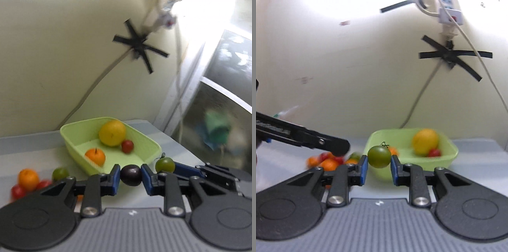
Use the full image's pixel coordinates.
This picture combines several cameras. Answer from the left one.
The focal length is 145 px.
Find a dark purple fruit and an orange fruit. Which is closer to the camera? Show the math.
Dark purple fruit: at (131, 175), depth ≈ 13.8 cm
Orange fruit: at (95, 157), depth ≈ 24.7 cm
Depths: 13.8 < 24.7
Closer: dark purple fruit
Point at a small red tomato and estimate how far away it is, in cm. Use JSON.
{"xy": [127, 146], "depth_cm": 33.0}
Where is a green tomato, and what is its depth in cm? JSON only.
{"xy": [165, 165], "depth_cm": 16.8}
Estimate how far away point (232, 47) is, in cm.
38.3
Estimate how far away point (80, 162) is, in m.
0.236
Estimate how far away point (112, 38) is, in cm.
28.3
